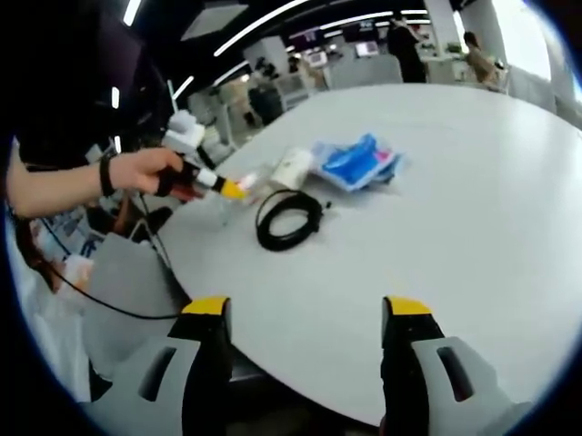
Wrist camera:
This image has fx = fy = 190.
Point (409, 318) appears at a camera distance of 73 mm.
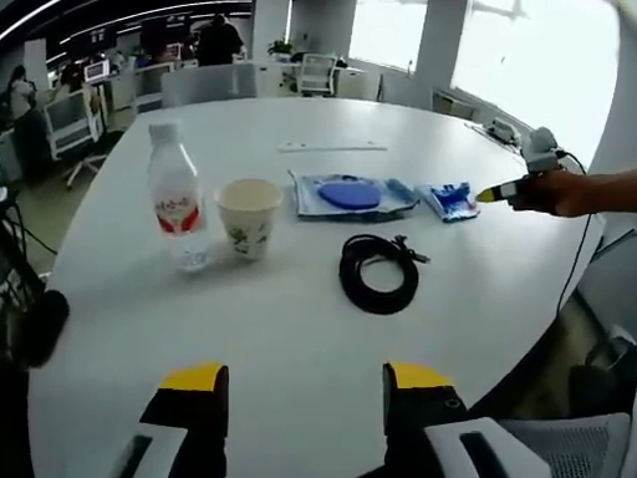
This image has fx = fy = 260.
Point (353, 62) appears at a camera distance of 3728 mm.
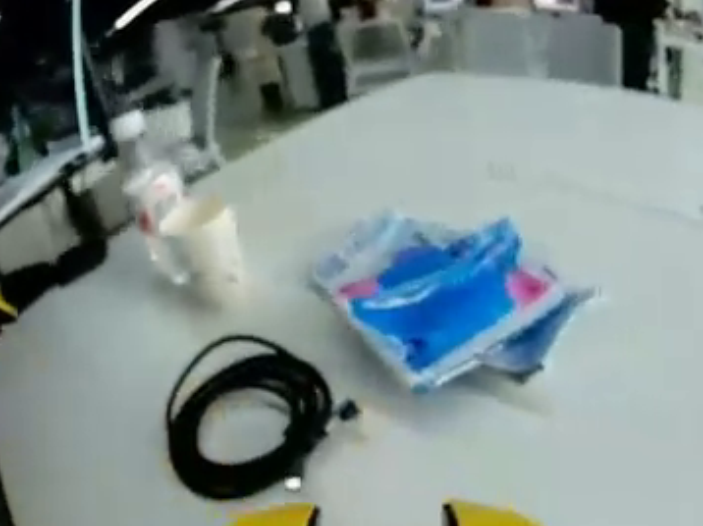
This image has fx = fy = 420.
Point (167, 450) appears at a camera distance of 233 mm.
